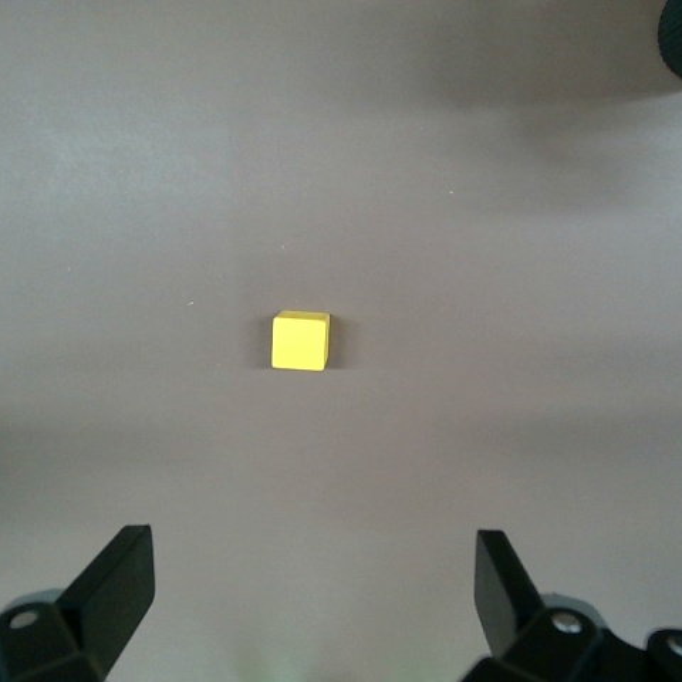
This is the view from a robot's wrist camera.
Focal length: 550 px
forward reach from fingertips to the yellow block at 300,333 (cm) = 35.8
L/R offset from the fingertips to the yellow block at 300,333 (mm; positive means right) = -38
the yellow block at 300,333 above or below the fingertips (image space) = above
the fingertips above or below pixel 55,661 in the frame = above
